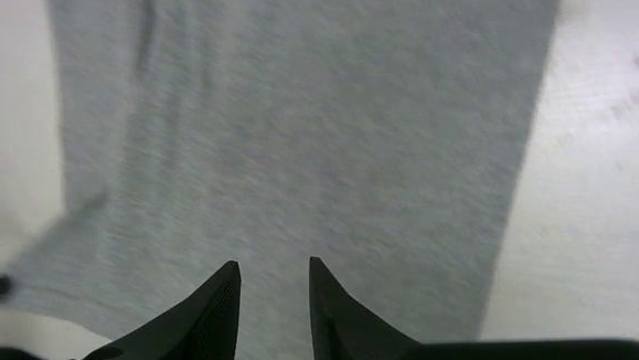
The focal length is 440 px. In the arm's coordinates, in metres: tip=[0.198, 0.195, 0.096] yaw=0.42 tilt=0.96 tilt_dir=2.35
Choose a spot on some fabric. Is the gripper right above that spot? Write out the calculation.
Fabric: at (279, 104)
Going straight down, the gripper lands at: (351, 249)
Gap right in the image ≈ -0.039 m
Gap up in the image ≈ 0.079 m
Image right, in the arm's axes = (cos(yaw), sin(yaw)) = (cos(0.42), sin(0.42)) = (0.913, 0.408)
Image up, in the arm's axes = (-sin(yaw), cos(yaw)) = (-0.408, 0.913)
Move = gap right × image right + gap up × image up = -0.039 × (0.913, 0.408) + 0.079 × (-0.408, 0.913) = (-0.068, 0.056) m
Goal = tip + move = (0.198, 0.195) + (-0.068, 0.056) = (0.130, 0.251) m
Distance to move = √((-0.068)² + 0.056²) = 0.088 m
Lined up (within 0.02 m)? 0.088 ≥ 0.02, so no
